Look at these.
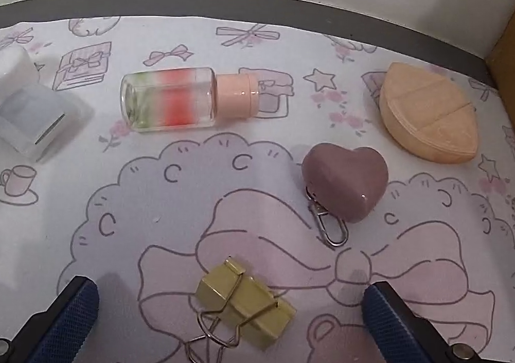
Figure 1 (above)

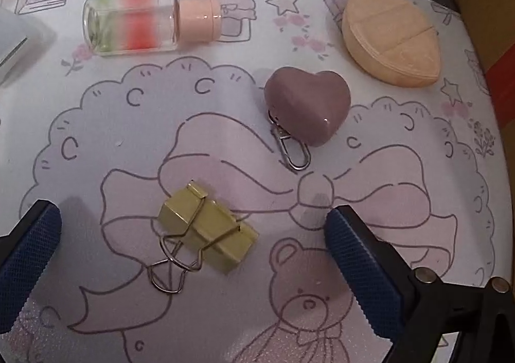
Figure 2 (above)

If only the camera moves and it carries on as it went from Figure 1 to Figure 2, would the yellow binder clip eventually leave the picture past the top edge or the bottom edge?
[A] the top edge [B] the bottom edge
[A]
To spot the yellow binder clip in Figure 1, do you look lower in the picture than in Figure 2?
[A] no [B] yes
[B]
